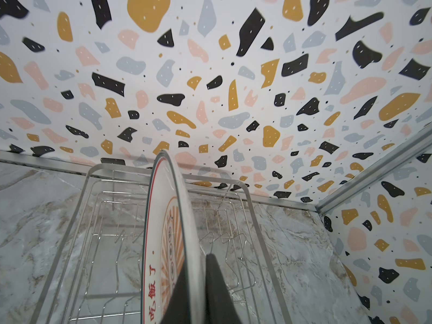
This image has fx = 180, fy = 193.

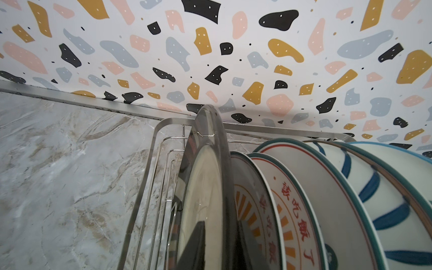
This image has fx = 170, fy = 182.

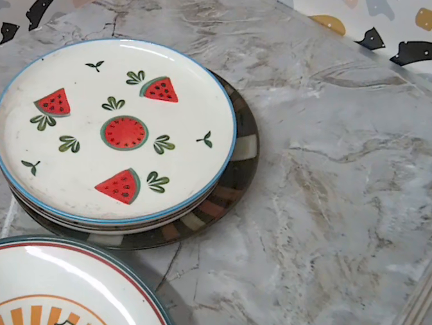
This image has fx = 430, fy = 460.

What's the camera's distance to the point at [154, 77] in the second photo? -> 13.2 inches
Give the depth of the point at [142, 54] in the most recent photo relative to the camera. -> 16.8 inches
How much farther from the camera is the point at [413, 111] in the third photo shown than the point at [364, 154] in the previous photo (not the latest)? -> 12.9 inches
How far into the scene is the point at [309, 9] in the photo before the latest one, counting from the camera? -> 8.6 inches
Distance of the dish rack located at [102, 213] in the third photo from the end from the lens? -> 13.8 inches
